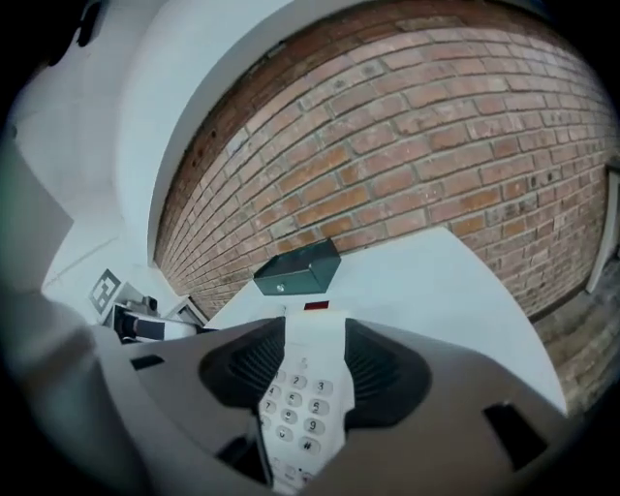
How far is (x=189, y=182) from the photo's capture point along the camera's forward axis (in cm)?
58.5

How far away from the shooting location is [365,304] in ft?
0.795

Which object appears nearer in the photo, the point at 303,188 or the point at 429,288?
the point at 429,288

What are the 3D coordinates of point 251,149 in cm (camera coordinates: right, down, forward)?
(-19.9, -32.5, 41.1)

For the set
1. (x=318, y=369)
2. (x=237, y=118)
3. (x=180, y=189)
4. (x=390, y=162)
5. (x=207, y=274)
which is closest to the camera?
(x=318, y=369)

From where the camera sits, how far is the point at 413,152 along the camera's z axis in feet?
0.901

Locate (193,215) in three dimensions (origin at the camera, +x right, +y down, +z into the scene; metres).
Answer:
(-0.662, -0.182, 0.680)

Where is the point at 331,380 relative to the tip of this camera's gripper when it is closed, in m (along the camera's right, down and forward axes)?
(0.032, 0.113, 0.040)

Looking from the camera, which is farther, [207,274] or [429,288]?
[207,274]

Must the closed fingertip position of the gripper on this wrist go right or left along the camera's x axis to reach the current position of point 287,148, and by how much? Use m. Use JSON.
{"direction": "left", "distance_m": 0.065}

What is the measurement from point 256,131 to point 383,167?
39.7cm

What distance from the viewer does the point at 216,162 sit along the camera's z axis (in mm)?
478

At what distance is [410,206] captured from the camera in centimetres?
33.3

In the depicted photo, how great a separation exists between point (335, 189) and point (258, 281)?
35.4 cm

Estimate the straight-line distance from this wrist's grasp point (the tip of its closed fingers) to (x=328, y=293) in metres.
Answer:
0.223

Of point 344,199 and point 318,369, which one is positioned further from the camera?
point 344,199

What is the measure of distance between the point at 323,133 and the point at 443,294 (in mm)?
436

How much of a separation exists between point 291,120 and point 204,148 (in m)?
0.419

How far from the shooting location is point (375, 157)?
313 mm

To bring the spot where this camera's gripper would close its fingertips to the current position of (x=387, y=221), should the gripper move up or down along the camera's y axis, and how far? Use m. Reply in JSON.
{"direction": "up", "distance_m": 0.126}

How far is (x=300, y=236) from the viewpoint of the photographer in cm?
49.0

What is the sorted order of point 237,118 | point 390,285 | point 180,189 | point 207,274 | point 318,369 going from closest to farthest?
point 318,369
point 390,285
point 237,118
point 180,189
point 207,274

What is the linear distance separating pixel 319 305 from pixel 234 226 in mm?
500

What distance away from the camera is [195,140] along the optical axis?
18.24 inches

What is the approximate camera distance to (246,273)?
705 mm

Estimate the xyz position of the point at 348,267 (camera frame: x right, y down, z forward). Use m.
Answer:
(0.096, 0.052, 0.380)

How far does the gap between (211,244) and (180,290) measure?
1.516m
